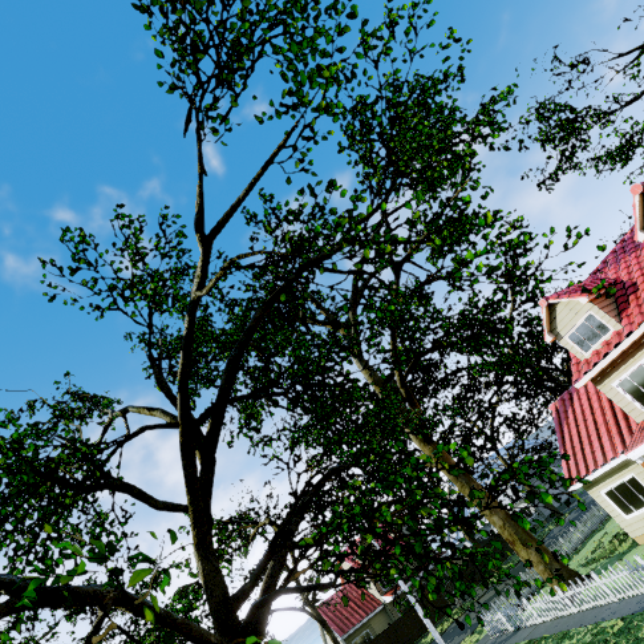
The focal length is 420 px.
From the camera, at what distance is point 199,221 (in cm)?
611

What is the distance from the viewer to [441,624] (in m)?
32.6

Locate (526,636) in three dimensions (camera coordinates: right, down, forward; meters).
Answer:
(8.79, 13.62, 17.70)

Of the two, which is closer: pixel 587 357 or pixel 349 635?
pixel 587 357

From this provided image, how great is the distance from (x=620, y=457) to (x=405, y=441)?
64.8 ft

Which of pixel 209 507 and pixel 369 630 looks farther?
pixel 369 630

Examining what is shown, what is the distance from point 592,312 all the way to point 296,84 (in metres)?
15.7

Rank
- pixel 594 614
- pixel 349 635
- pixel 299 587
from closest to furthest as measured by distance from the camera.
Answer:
1. pixel 299 587
2. pixel 594 614
3. pixel 349 635

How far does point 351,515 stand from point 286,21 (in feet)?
21.3

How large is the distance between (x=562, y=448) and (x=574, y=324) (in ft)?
24.2

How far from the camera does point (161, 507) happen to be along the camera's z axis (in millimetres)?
6722

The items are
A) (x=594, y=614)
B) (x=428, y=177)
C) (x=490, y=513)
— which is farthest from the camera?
(x=490, y=513)

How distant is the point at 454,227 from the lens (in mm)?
9922

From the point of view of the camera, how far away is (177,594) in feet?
27.2

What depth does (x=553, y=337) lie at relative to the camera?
17.8 meters

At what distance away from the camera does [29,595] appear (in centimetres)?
229

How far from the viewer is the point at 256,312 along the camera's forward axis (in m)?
8.14

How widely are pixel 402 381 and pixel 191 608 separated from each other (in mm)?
17362

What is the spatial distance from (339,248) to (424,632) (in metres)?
38.4

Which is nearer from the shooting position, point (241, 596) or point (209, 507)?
point (241, 596)

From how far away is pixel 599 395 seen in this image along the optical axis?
19909mm

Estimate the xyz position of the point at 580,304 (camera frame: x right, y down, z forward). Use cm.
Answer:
(997, -59, 1683)

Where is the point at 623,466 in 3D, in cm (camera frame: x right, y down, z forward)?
(1265, 616, 1791)
